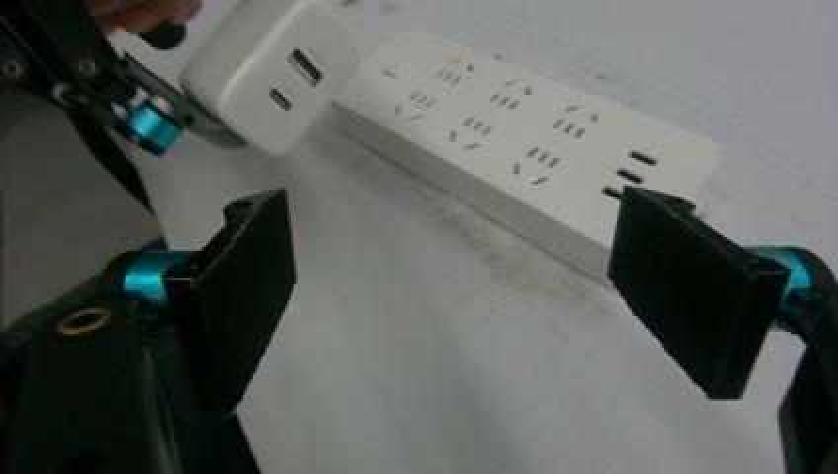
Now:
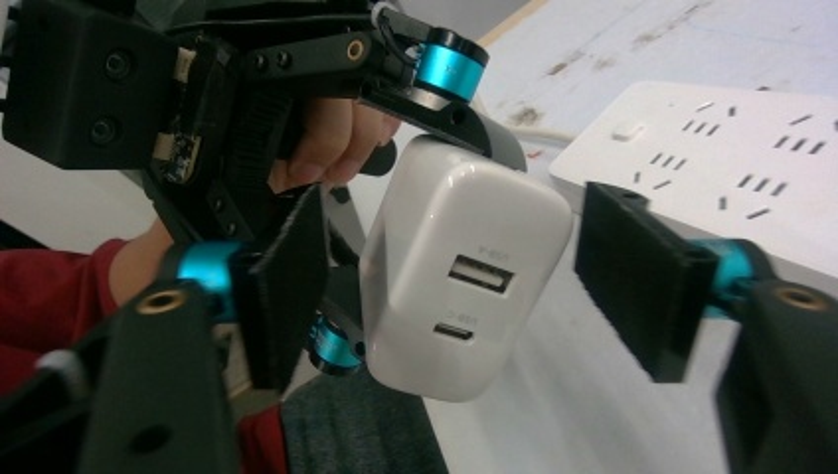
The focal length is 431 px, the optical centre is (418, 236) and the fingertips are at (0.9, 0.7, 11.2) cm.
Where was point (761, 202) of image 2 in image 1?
[475, 138]
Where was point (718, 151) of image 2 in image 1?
[456, 97]
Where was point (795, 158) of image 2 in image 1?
[500, 110]
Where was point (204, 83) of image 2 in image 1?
out of view
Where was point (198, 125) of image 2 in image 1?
out of view
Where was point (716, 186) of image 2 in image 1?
[450, 124]
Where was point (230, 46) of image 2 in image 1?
out of view
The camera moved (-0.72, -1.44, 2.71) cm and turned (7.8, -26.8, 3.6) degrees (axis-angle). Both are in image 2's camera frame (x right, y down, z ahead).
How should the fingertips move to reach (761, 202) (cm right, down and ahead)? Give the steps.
Match in image 1: (475, 138)
Lens distortion: small
With the camera's turn undone = (475, 138) rotated by (-7.8, 26.8, -3.6) degrees = (702, 175)
Disparity in x = 702 - 761 = -59 px
Pixels from centre = 702 - 418 = 284 px
Depth = (focal length × move right - pixels from centre × move ahead) / disparity = (431 × (-0.72) - 284 × 2.71) / (-59) = (-310.32 - 769.64) / (-59) = -1079.96 / (-59) = 18.3 cm
Right of the camera ≈ 14.8 cm
Down from the camera ≈ -1.5 cm
From the fingertips = (right, down, depth) - fingertips = (14.8, -1.5, 18.3) - (0.9, 0.7, 11.2) = (13.9, -2.2, 7.1) cm
Between the fingers? no
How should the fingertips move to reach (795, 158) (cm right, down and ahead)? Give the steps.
Match in image 1: (500, 110)
Lens distortion: small
With the camera's turn undone = (500, 110) rotated by (-7.8, 26.8, -3.6) degrees = (733, 139)
Disparity in x = 733 - 795 = -62 px
Pixels from centre = 733 - 418 = 315 px
Depth = (focal length × move right - pixels from centre × move ahead) / disparity = (431 × (-0.72) - 315 × 2.71) / (-62) = (-310.32 - 853.65) / (-62) = -1163.97 / (-62) = 18.8 cm
Right of the camera = (x - centre x) × depth / focal length = (795 - 418) × 18.8 / 431 = 16.4 cm
Down from the camera = (y - centre y) × depth / focal length = (158 - 236) × 18.8 / 431 = -3.4 cm
From the fingertips = (right, down, depth) - fingertips = (16.4, -3.4, 18.8) - (0.9, 0.7, 11.2) = (15.5, -4.1, 7.6) cm
Between the fingers? no
